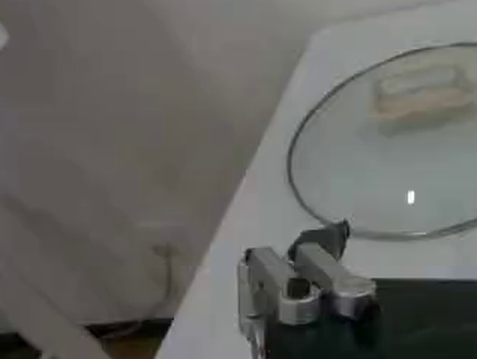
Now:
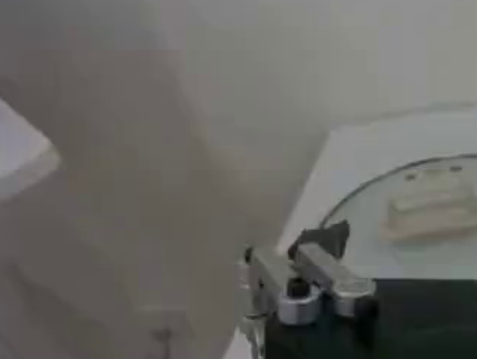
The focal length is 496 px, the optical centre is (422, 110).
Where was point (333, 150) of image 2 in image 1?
[319, 49]
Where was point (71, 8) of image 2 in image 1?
out of view
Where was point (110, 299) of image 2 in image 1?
[107, 218]
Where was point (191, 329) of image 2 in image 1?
[191, 244]
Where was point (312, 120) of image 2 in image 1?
[296, 22]
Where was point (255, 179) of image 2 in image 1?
[241, 88]
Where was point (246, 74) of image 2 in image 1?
out of view
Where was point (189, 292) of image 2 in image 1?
[185, 207]
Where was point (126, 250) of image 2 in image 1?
[117, 167]
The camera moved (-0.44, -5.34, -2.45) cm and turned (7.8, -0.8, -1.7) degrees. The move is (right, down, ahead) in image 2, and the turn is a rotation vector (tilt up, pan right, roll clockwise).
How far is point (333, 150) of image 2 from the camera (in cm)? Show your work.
In image 1: (319, 49)
Lens distortion: small
With the camera's turn undone = (319, 49) rotated by (-7.8, 0.8, 1.7) degrees = (328, 114)
Shift in y = 114 - 150 = -36 px
Pixels from centre = 114 - 110 = 4 px
Depth = (focal length · move down - pixels from centre · move ahead) / shift = (496 · (-5.34) - 4 · (-2.45)) / (-36) = (-2648.64 - (-9.8)) / (-36) = -2638.84 / (-36) = 73.3 cm
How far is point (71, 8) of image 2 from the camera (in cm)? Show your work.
In image 1: out of view, so can't triangulate
Estimated depth ≈ 75.7 cm
